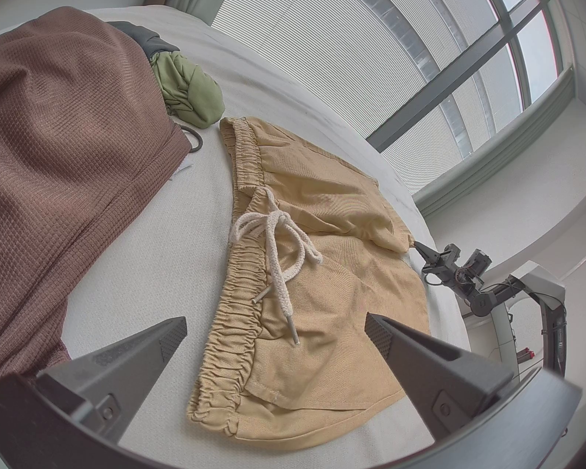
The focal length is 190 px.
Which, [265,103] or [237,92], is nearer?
[237,92]

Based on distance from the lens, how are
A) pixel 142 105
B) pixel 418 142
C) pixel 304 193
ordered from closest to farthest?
pixel 142 105 → pixel 304 193 → pixel 418 142

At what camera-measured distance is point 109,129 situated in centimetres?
8.0

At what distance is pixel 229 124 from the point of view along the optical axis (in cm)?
21.7

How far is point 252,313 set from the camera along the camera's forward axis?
11.9 cm

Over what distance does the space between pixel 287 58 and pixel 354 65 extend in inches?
16.56

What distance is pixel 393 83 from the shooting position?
3.285 feet

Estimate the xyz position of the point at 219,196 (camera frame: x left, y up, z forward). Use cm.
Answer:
(7.1, 3.7, 17.6)

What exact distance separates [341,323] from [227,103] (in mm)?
343

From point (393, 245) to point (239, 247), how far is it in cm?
30.9

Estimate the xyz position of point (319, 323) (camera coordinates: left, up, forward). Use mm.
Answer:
(-21, -66, 136)

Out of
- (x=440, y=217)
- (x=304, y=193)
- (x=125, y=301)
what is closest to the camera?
(x=125, y=301)

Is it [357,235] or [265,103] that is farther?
[265,103]

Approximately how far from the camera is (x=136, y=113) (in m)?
0.100

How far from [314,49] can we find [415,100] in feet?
2.649

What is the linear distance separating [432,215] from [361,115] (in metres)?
1.284

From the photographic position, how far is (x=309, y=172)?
22.0 cm

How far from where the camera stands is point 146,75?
0.119m

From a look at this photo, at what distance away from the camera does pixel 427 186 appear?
160.3 cm

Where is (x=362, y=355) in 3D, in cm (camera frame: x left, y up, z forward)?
(-8.4, -14.1, 19.9)

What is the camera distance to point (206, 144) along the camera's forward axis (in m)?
0.196

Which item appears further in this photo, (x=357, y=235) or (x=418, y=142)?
(x=418, y=142)

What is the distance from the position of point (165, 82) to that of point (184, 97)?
3.1cm
